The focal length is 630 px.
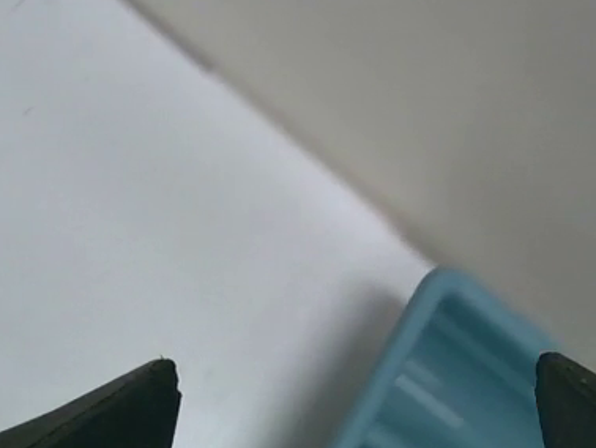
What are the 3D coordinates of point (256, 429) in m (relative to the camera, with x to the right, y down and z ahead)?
(-0.031, 0.154, 0.462)

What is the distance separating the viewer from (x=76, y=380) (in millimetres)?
438

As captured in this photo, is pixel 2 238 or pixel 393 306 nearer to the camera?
pixel 2 238

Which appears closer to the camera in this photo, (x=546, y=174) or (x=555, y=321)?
(x=546, y=174)

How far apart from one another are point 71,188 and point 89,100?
0.078 meters

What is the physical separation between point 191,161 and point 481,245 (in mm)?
257

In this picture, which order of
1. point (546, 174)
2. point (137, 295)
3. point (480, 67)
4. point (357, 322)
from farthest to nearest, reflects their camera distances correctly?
1. point (357, 322)
2. point (137, 295)
3. point (546, 174)
4. point (480, 67)

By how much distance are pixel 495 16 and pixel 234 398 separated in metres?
0.320

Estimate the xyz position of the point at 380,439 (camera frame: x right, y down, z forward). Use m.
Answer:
(0.059, 0.155, 0.434)

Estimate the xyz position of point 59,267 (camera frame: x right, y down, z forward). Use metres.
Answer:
(-0.168, 0.032, 0.465)

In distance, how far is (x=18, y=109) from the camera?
0.503 meters

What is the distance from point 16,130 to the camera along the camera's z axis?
1.628 feet

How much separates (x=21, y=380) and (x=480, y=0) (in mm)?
383

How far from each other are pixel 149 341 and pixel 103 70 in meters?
0.227

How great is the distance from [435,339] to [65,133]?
0.330 metres

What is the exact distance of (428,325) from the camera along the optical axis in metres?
0.489

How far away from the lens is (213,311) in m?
0.488

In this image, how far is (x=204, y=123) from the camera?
0.551m

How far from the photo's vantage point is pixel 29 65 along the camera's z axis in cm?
52.0

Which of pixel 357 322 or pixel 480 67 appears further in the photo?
pixel 357 322

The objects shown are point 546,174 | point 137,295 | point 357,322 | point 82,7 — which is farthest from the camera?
point 82,7

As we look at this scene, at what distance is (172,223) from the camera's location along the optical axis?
506 mm

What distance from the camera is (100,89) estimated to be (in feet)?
1.747
